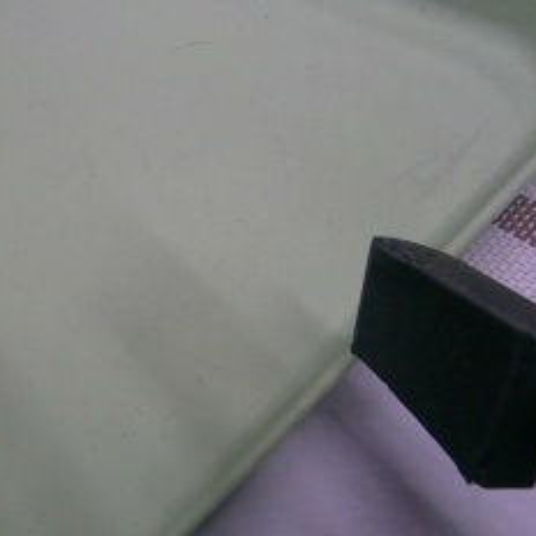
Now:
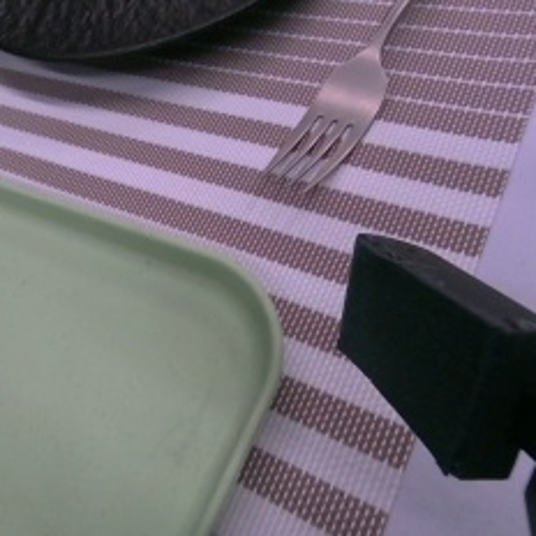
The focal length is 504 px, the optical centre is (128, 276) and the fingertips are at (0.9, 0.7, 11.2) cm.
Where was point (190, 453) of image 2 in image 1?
[443, 186]
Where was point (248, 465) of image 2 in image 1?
[508, 210]
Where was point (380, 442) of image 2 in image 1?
out of view
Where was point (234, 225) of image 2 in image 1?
out of view
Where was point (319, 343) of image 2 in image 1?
out of view
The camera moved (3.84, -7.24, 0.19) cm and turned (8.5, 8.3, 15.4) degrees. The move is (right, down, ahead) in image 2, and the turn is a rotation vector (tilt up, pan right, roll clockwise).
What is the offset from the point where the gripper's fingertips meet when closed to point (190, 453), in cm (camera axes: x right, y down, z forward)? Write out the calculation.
Same point in image 1: (443, 186)
Lens distortion: small
With the camera's turn undone = (443, 186) rotated by (-8.5, -8.3, -15.4) degrees = (322, 201)
Parallax in y = 201 - 453 = -252 px
Pixels from centre = 201 - 276 = -75 px
Depth = (focal length * move down - pixels from centre * move ahead) / parallax = (504 * (-7.24) - (-75) * 0.19) / (-252) = (-3648.96 - (-14.25)) / (-252) = -3634.71 / (-252) = 14.4 cm
Right of the camera = (x - centre x) * depth / focal length = (190 - 128) * 14.4 / 504 = 1.8 cm
Down from the camera = (y - centre y) * depth / focal length = (453 - 276) * 14.4 / 504 = 5.1 cm
From the fingertips = (right, down, depth) - fingertips = (1.8, 5.1, 14.4) - (0.9, 0.7, 11.2) = (0.9, 4.4, 3.2) cm
Between the fingers? no
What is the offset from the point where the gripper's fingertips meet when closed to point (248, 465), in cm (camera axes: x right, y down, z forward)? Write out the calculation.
Same point in image 1: (508, 210)
Lens distortion: small
With the camera's turn undone = (508, 210) rotated by (-8.5, -8.3, -15.4) degrees = (381, 208)
Parallax in y = 208 - 465 = -257 px
Pixels from centre = 208 - 276 = -68 px
Depth = (focal length * move down - pixels from centre * move ahead) / parallax = (504 * (-7.24) - (-68) * 0.19) / (-257) = (-3648.96 - (-12.92)) / (-257) = -3636.04 / (-257) = 14.1 cm
Right of the camera = (x - centre x) * depth / focal length = (248 - 128) * 14.1 / 504 = 3.4 cm
Down from the camera = (y - centre y) * depth / focal length = (465 - 276) * 14.1 / 504 = 5.3 cm
From the fingertips = (right, down, depth) - fingertips = (3.4, 5.3, 14.1) - (0.9, 0.7, 11.2) = (2.5, 4.6, 2.9) cm
Between the fingers? no
